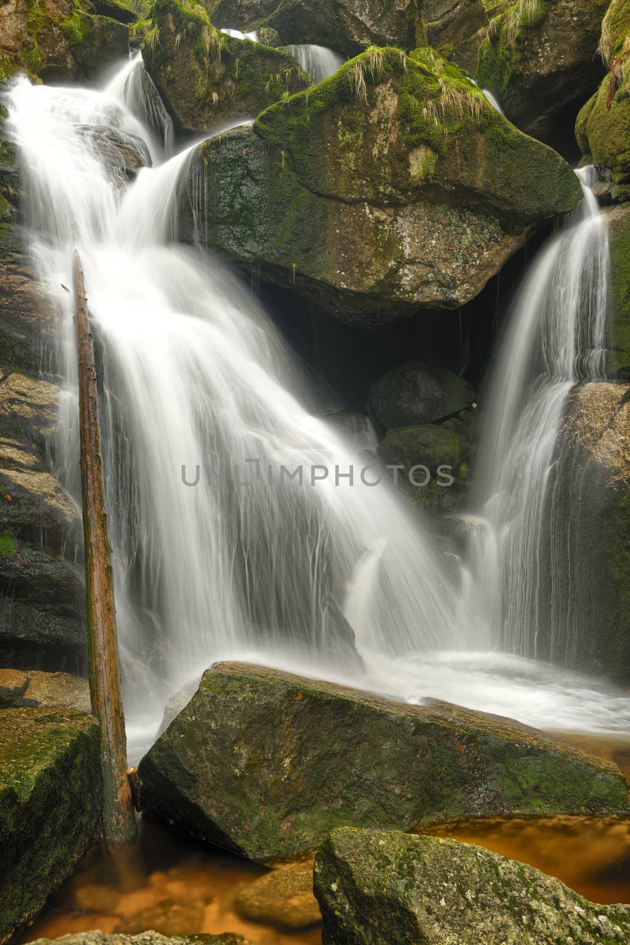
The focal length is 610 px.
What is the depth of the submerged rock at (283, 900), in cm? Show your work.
Edge pixels: (235, 902), (317, 902)
Real size ~ 36.0 cm
Size in the image = 317 - 235 = 82 px
Depth = focal length * real size / size in the image = 610 * 36.0 / 82 = 267.8 cm
